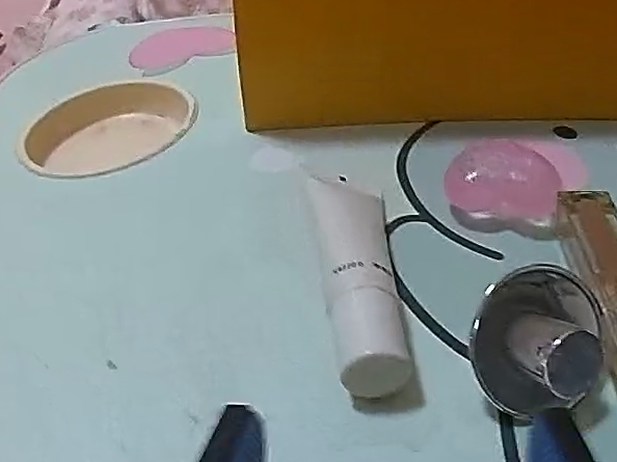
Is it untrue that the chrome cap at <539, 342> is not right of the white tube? Yes.
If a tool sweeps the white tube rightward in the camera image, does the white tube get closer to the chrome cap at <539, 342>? Yes.
